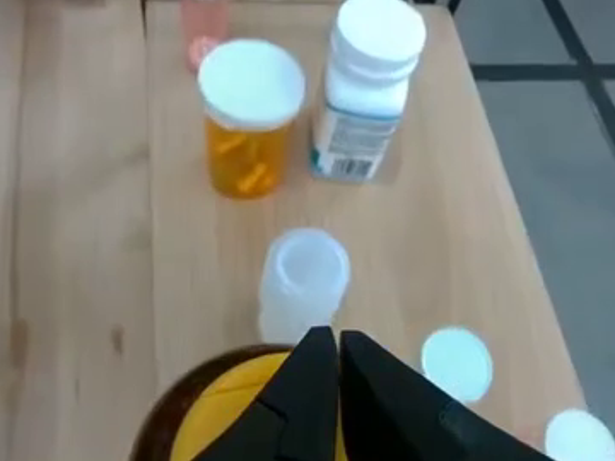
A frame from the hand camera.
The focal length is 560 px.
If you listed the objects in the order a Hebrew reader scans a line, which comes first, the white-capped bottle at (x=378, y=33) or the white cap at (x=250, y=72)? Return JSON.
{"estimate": "the white-capped bottle"}
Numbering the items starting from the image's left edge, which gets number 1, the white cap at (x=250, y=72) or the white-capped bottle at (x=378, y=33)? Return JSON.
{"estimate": "the white cap"}
